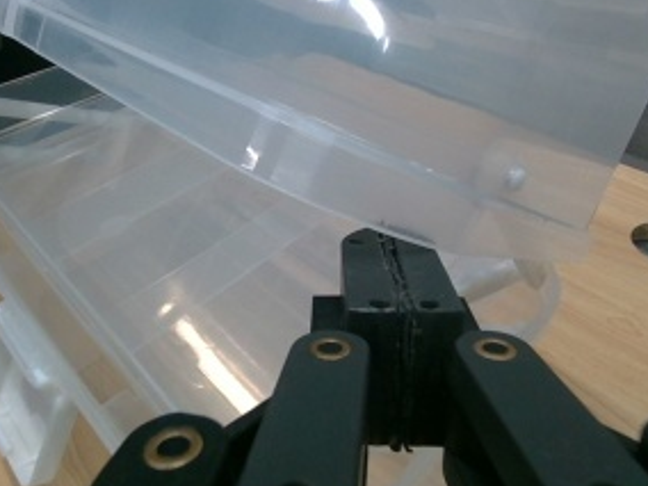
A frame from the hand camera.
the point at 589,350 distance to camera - 309 mm
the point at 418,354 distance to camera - 82 mm
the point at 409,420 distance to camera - 83 mm
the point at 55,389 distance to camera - 225 mm
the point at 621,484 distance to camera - 48 mm
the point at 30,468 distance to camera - 231 mm
